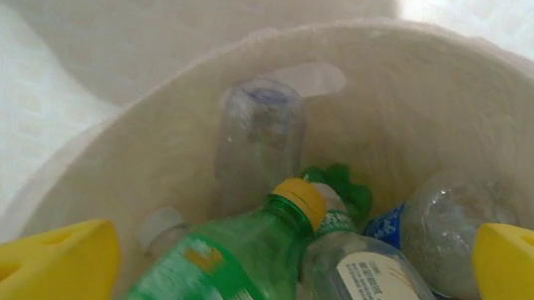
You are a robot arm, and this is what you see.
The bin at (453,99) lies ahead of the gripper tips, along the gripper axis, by 11.7 centimeters.
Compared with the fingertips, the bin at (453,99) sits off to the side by 8.3 centimeters to the right.
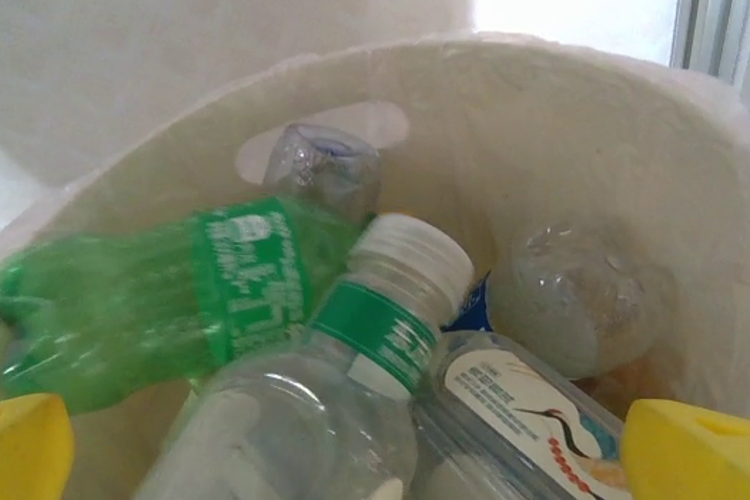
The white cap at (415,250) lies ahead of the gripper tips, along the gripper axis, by 8.1 centimeters.
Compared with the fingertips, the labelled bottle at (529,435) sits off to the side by 5.5 centimeters to the right.
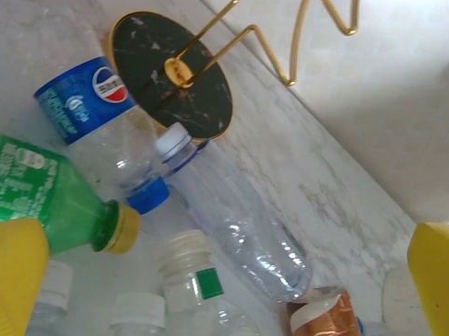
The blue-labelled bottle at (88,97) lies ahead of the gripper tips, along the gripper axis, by 14.3 centimeters.
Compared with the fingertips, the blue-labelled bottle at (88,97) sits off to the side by 9.2 centimeters to the left.
